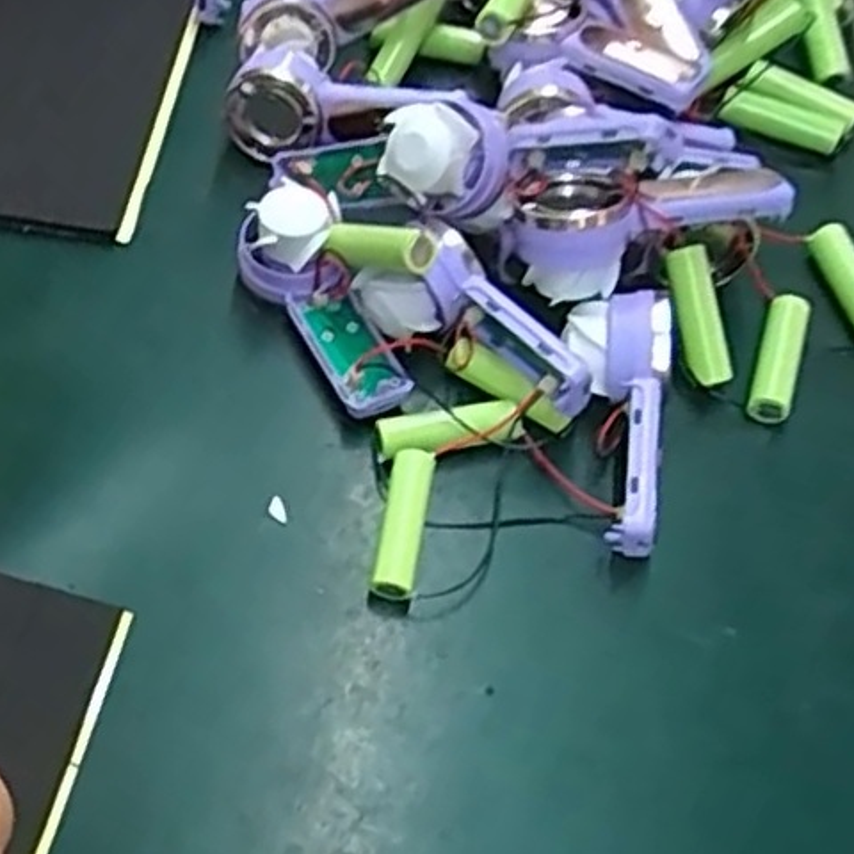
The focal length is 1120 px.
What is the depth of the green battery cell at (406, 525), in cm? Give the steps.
Edge pixels: (416, 449), (388, 601)
Real size: about 5.2 cm
Size in pixels = sqrt((416 - 388)^2 + (601 - 449)^2) = 155 px
Depth = focal length * real size / size in pixels = 1120 * 5.2 / 155 = 37.6 cm
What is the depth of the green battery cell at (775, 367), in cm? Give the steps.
Edge pixels: (793, 295), (764, 424)
Real size: about 4.9 cm
Size in pixels = sqrt((793 - 764)^2 + (424 - 295)^2) = 132 px
Depth = focal length * real size / size in pixels = 1120 * 4.9 / 132 = 41.6 cm
